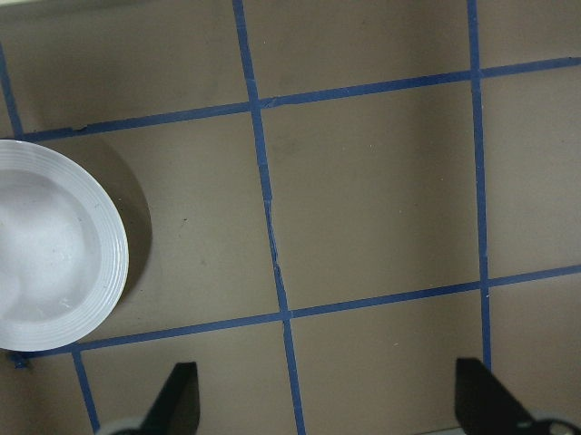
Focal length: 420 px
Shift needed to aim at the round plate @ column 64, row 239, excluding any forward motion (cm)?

25.8cm to the left and 0.7cm up

